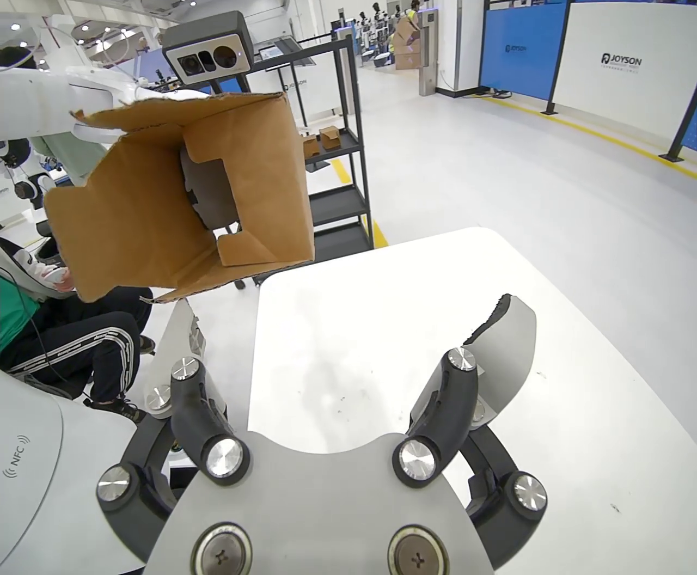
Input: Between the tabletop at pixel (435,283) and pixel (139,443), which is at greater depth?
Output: the tabletop at pixel (435,283)
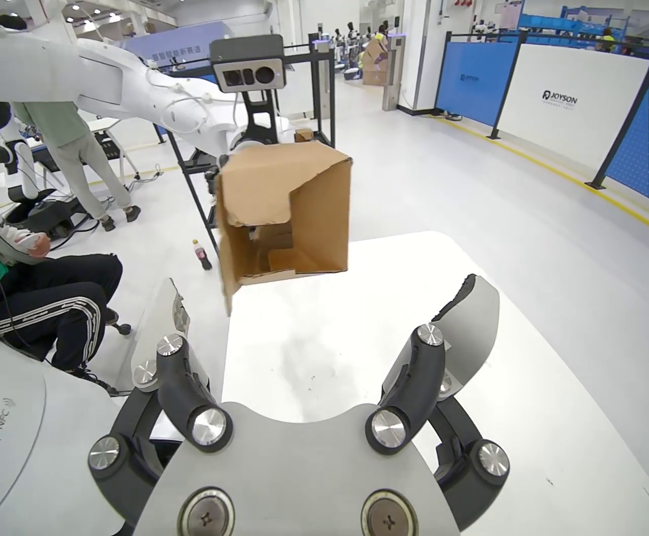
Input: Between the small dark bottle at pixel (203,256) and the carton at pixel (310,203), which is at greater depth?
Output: the small dark bottle
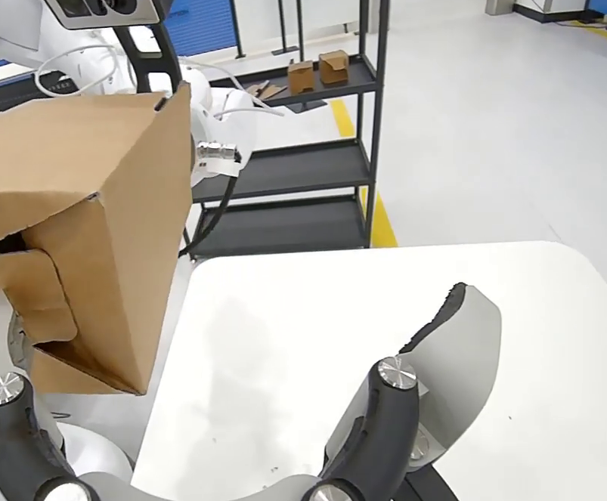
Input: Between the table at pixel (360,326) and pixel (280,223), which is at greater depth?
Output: pixel (280,223)
